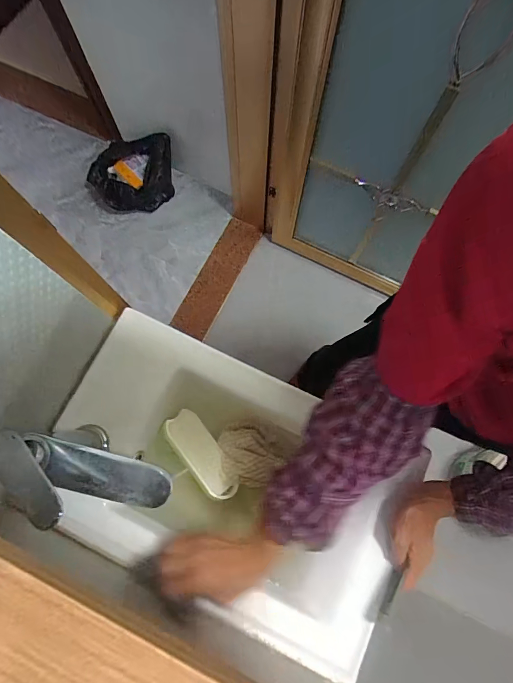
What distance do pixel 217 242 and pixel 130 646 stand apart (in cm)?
131.3

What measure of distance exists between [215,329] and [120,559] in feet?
2.84

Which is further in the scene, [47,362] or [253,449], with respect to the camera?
[253,449]

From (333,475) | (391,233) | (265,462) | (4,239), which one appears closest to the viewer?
(4,239)

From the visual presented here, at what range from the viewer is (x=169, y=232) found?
53.08 inches

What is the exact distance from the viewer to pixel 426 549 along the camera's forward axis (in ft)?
1.42

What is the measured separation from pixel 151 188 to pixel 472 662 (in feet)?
6.33

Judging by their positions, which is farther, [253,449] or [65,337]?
[253,449]

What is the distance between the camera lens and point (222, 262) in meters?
1.33

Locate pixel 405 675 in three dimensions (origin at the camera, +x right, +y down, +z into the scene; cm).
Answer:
(48.6, 108.9, 117.6)

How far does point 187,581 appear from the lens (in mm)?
412

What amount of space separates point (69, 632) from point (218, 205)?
1.37 metres

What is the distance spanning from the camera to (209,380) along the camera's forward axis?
21.51 inches

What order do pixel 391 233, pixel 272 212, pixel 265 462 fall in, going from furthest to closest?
pixel 272 212, pixel 391 233, pixel 265 462

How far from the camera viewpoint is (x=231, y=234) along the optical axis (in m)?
1.38

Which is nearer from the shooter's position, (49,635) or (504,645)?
(49,635)

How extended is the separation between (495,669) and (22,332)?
1.64m

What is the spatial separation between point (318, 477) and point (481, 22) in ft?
2.20

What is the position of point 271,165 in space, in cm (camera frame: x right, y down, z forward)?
(4.5, -52.7, 107.7)

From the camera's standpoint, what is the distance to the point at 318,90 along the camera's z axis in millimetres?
730

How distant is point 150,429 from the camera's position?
54.8cm

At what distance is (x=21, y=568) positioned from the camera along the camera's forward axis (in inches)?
6.94

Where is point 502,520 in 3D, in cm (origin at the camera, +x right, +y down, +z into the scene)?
(26.2, 19.1, 38.5)
